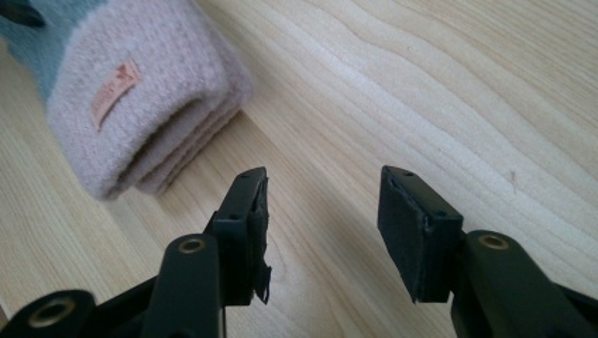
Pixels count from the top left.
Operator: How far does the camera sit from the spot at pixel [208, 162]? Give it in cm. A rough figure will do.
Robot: 15 centimetres
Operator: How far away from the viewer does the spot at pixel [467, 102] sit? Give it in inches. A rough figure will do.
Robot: 6 inches
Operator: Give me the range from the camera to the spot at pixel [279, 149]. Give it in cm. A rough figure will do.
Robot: 15 centimetres
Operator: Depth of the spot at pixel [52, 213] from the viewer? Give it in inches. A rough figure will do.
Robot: 6 inches
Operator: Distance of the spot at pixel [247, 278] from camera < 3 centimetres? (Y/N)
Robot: N
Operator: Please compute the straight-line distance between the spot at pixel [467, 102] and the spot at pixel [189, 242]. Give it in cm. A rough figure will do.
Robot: 14 centimetres
